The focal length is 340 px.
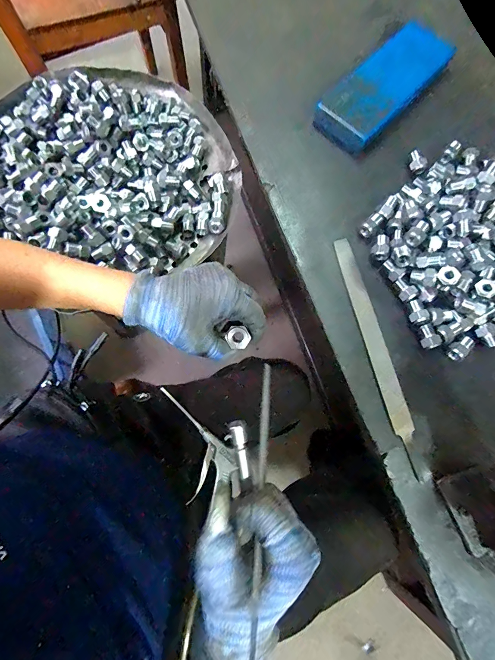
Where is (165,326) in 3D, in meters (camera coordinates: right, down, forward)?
(-0.069, -0.003, 0.291)

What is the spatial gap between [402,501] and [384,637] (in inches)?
29.98

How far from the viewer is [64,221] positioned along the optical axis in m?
0.448

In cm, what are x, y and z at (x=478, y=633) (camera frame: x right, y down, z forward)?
(24.2, 31.6, 36.0)

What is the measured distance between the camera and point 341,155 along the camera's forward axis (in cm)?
49.1

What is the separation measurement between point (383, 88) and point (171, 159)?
12.89 inches

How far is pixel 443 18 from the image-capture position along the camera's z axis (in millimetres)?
606

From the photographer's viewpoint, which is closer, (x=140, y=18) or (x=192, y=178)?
(x=192, y=178)

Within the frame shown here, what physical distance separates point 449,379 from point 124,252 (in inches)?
17.36

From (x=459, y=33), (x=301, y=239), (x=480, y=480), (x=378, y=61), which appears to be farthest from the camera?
(x=459, y=33)

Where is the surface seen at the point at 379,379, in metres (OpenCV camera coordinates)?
(0.160, 0.060, 0.418)

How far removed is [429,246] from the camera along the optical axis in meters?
0.431

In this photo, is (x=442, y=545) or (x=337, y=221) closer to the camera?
(x=442, y=545)

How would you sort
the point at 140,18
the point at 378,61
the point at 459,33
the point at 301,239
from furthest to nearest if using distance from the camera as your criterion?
the point at 140,18 > the point at 459,33 > the point at 378,61 > the point at 301,239

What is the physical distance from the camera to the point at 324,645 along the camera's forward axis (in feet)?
2.751

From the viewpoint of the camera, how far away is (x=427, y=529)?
38.0cm

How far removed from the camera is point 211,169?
1.735 feet

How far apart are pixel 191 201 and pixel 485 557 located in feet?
1.886

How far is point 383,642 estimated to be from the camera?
85.7 cm

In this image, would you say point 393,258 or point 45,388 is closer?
point 393,258

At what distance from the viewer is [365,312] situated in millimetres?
437

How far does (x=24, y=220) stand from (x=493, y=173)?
61.0cm

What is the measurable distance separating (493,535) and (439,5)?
83.4 cm
